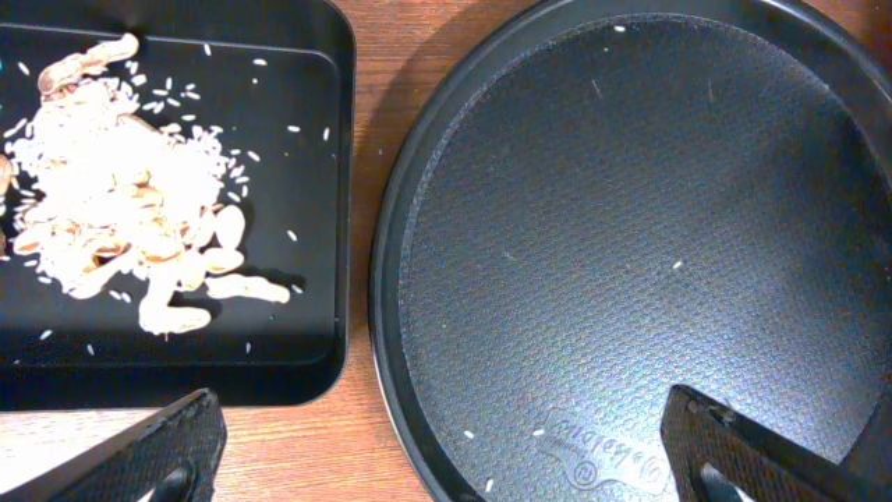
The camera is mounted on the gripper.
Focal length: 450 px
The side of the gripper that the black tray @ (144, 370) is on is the left.
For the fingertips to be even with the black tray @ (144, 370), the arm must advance 4.2 in.
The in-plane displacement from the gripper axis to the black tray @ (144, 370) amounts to 6.0 in left and 3.2 in down.
